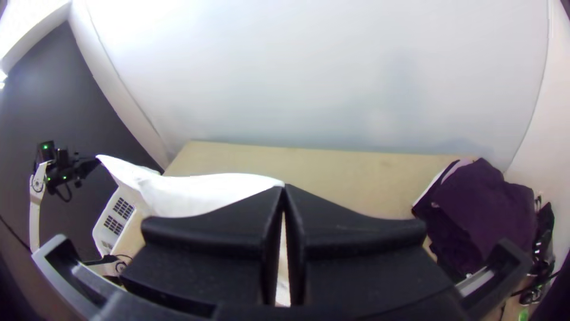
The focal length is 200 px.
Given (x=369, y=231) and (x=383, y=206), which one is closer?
(x=369, y=231)

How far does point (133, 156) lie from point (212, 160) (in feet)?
4.025

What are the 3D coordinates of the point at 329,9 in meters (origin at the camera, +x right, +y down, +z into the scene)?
(0.101, -0.291, 0.398)

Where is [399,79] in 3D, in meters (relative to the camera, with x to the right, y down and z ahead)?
(0.290, -0.145, 0.447)

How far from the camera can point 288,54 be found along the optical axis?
1.701ft

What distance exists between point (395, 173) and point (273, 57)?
0.460 metres

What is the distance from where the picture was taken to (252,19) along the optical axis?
18.80 inches

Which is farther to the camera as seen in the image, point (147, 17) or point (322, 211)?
point (147, 17)

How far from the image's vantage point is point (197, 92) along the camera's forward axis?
2.451ft

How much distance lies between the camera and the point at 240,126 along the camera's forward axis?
0.792 metres

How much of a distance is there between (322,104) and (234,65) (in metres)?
0.297

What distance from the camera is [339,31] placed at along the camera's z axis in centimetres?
42.8

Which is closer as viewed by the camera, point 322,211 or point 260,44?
point 322,211

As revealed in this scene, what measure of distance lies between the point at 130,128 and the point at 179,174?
103.3 centimetres

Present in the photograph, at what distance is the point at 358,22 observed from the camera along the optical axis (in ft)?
1.295

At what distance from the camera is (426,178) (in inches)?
17.17

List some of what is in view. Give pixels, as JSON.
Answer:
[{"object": "cloth", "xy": [196, 193]}]

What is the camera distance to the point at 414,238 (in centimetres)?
3.8
